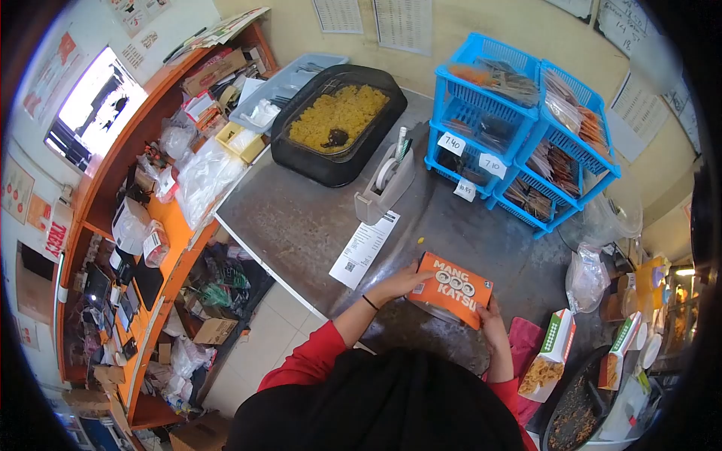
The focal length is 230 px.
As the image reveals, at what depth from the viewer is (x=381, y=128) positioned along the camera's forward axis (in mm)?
674

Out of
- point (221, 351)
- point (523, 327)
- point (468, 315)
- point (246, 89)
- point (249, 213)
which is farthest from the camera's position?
point (221, 351)

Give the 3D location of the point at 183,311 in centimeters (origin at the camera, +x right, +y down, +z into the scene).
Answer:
(-102.2, 52.0, 102.6)

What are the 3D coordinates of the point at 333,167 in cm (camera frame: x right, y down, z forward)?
(-6.3, -15.9, 64.3)

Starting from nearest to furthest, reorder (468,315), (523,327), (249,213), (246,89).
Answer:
1. (468,315)
2. (523,327)
3. (249,213)
4. (246,89)

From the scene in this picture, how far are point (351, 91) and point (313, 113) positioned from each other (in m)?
0.178

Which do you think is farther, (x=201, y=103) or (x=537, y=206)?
(x=201, y=103)

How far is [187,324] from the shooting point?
989 millimetres

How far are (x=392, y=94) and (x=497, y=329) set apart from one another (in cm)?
72.8

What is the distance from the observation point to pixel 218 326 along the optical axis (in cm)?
103.7

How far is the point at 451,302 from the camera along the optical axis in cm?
38.4

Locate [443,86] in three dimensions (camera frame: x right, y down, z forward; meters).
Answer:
(0.157, -0.247, 0.342)

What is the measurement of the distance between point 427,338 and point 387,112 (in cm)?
65.5

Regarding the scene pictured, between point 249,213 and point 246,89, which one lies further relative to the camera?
point 246,89

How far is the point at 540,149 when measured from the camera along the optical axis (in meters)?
0.379

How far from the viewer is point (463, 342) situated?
44.1cm

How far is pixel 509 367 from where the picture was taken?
0.282 m

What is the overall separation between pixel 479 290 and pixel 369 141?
49.9cm

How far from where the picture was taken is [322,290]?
0.546 metres

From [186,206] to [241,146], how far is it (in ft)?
0.977

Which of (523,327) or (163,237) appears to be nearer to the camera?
(523,327)

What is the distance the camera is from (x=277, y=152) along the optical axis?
2.257ft

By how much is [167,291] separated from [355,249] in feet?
2.422
